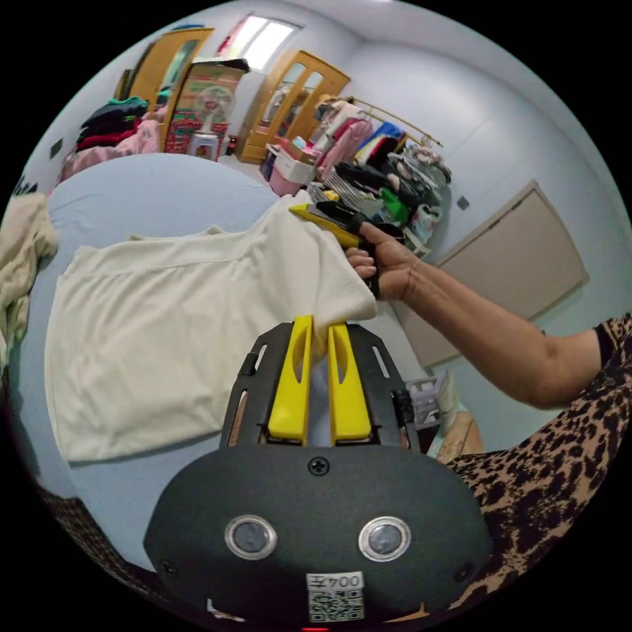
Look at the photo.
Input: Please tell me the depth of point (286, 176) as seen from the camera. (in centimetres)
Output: 194cm or so.
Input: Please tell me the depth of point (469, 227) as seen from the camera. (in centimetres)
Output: 139cm or so.
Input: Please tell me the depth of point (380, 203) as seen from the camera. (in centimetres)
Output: 137cm or so.
